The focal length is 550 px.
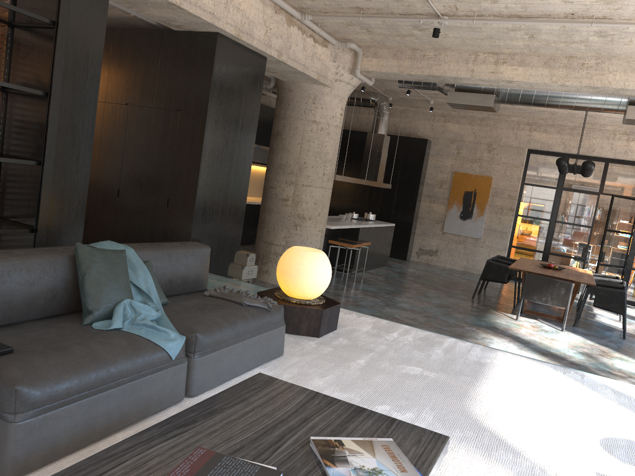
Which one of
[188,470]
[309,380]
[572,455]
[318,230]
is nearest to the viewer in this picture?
[188,470]

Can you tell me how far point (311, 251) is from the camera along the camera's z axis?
444 cm

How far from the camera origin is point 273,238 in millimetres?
8340

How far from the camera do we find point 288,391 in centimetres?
240

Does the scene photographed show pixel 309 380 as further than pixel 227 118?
No

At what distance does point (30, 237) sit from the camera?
4303mm

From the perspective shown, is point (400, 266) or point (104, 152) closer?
point (104, 152)

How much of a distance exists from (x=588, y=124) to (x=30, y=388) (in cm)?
1274

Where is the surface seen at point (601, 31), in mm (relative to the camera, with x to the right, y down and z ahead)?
(2967, -2152, 5739)

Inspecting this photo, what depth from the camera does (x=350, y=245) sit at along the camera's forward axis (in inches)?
357

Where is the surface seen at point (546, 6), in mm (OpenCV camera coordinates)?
(2190, -2220, 5271)

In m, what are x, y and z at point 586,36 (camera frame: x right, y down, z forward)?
(2.92, -2.18, 5.95)

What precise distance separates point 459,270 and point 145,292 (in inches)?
447

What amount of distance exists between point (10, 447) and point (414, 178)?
1220 cm

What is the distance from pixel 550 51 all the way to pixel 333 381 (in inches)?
209

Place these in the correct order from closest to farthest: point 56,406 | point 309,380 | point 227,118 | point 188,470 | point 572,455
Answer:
point 188,470
point 56,406
point 572,455
point 309,380
point 227,118

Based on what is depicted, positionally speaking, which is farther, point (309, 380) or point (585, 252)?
point (585, 252)

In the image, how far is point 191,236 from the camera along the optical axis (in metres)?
5.92

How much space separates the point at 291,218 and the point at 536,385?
4.87m

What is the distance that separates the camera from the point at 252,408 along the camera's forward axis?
2.17 m

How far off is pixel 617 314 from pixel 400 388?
8709 millimetres

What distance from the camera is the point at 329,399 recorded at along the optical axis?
93.8 inches

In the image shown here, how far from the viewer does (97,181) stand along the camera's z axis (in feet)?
21.2
